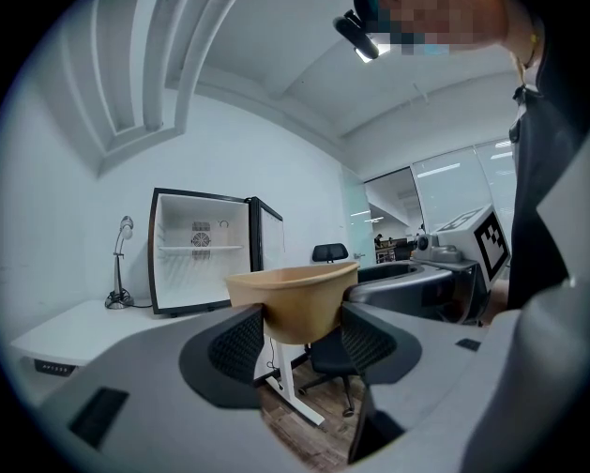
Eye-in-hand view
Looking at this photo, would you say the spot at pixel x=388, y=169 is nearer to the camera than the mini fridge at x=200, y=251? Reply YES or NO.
NO

